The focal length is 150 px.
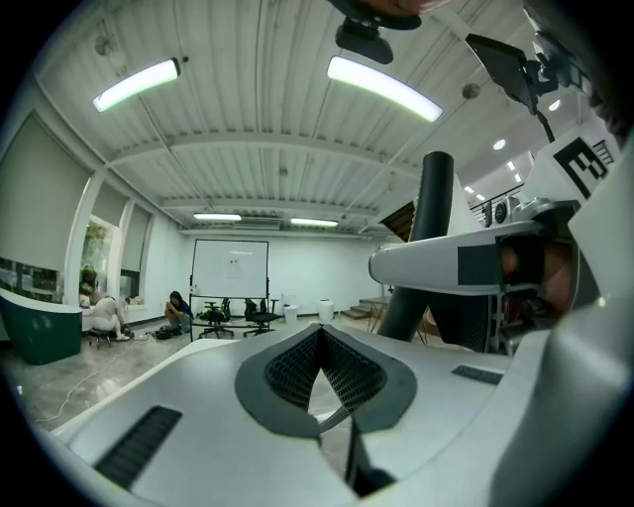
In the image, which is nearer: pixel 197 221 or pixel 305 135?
pixel 305 135

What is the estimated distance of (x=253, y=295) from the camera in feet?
6.739

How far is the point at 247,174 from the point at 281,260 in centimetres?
254.7

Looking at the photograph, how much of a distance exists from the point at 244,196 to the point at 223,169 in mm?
875

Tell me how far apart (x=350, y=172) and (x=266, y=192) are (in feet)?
5.439

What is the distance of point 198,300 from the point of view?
3029 millimetres

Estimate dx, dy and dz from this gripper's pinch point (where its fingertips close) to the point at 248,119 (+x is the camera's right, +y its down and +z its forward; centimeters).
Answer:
(-83.2, -158.0, 118.0)

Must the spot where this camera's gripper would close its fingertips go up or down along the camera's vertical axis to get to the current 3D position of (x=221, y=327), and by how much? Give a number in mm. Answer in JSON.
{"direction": "down", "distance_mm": 1211}

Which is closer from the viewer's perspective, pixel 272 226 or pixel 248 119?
pixel 248 119

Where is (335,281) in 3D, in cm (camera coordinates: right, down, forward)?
(48.6, 94.6, 451.0)

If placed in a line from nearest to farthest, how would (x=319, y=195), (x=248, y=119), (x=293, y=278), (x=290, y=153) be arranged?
(x=248, y=119) < (x=290, y=153) < (x=319, y=195) < (x=293, y=278)

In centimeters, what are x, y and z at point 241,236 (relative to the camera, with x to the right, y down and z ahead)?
(-229.7, -43.8, 407.7)

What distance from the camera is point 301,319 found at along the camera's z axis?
3801 millimetres

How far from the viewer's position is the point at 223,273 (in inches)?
77.77

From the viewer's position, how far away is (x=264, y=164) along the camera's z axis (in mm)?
2084

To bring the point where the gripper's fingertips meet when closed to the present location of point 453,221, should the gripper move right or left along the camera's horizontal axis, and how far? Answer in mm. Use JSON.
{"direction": "right", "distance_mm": 2212}

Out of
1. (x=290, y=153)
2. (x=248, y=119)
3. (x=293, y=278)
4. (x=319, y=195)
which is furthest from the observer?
(x=293, y=278)

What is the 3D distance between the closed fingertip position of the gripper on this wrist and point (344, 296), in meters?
4.664

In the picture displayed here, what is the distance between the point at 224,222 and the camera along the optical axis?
12.265ft

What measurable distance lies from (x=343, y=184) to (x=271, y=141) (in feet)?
5.148

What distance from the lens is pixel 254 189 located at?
2683 millimetres

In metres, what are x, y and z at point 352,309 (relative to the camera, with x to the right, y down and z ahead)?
(0.995, 1.786, 4.319)

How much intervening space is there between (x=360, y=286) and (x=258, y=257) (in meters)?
3.536

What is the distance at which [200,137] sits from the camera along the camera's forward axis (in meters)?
1.280

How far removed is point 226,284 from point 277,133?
2185mm

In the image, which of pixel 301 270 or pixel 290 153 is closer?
pixel 290 153

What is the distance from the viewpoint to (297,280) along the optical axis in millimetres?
4236
